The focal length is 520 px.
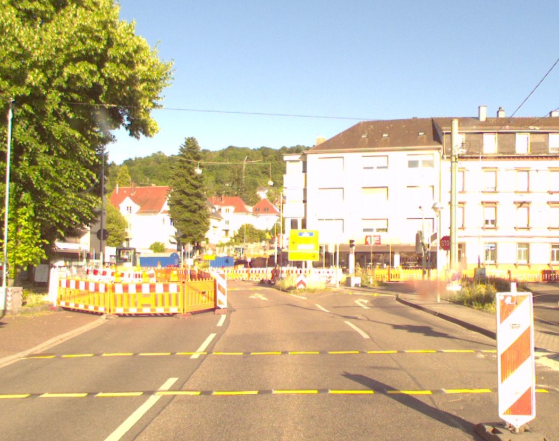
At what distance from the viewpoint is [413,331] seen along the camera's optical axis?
11.3 meters

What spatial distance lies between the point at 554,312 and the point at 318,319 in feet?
28.1

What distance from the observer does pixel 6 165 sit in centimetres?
1544

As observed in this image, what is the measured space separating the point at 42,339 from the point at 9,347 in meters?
0.91

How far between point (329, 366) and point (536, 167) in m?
45.6

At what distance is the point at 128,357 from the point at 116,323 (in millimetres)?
5533

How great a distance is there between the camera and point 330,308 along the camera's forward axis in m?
17.9

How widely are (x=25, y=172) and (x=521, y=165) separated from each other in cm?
4279

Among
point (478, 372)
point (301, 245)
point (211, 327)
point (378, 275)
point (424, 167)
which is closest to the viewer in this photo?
point (478, 372)

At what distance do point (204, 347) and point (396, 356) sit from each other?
3.48 metres

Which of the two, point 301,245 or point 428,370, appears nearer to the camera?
point 428,370

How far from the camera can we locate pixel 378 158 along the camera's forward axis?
49128mm

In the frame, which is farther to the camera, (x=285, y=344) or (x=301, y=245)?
(x=301, y=245)

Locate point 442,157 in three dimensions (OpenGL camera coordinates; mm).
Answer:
(15101, 5605, -47330)

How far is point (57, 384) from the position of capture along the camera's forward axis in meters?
6.69

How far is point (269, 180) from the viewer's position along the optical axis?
44.3 m

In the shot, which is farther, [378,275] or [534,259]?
[534,259]

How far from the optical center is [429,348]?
8.95m

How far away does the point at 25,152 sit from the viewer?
1671cm

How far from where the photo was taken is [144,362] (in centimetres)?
817

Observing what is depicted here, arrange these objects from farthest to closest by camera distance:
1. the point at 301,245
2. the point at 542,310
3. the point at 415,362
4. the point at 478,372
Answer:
1. the point at 301,245
2. the point at 542,310
3. the point at 415,362
4. the point at 478,372

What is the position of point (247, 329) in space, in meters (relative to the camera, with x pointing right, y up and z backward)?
(-0.71, -2.54, -11.89)

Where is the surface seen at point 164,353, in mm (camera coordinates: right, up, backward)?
(-1976, -2296, -8895)
